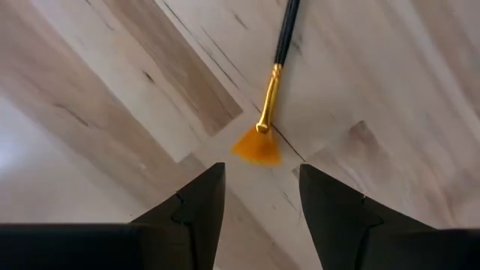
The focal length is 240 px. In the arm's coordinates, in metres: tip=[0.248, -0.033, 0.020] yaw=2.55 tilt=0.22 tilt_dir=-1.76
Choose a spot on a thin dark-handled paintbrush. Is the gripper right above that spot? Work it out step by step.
Thin dark-handled paintbrush: at (257, 148)
Spot straight below the gripper: (264, 169)
Error right in the picture ≈ -0.004 m
Error up in the picture ≈ 0.011 m
Picture right, in the arm's axes = (cos(yaw), sin(yaw)) = (cos(2.55), sin(2.55)) = (-0.830, 0.558)
Picture up, in the arm's axes = (-sin(yaw), cos(yaw)) = (-0.558, -0.830)
Move = error right × picture right + error up × picture up = -0.004 × (-0.830, 0.558) + 0.011 × (-0.558, -0.830) = (-0.003, -0.011) m
New position = tip + move = (0.248, -0.033) + (-0.003, -0.011) = (0.245, -0.044) m
Length of the move = √((-0.003)² + (-0.011)²) = 0.011 m
Lined up (within 0.02 m)? 0.011 < 0.02, so yes
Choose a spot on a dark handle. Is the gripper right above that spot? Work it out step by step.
Dark handle: at (290, 22)
Spot straight below the gripper: (264, 169)
Error right in the picture ≈ 0.011 m
Error up in the picture ≈ 0.069 m
Picture right, in the arm's axes = (cos(yaw), sin(yaw)) = (cos(2.55), sin(2.55)) = (-0.830, 0.558)
Picture up, in the arm's axes = (-sin(yaw), cos(yaw)) = (-0.558, -0.830)
Move = error right × picture right + error up × picture up = 0.011 × (-0.830, 0.558) + 0.069 × (-0.558, -0.830) = (-0.048, -0.051) m
New position = tip + move = (0.248, -0.033) + (-0.048, -0.051) = (0.200, -0.084) m
Length of the move = √((-0.048)² + (-0.051)²) = 0.070 m
Lined up (within 0.02 m)? 0.070 ≥ 0.02, so no
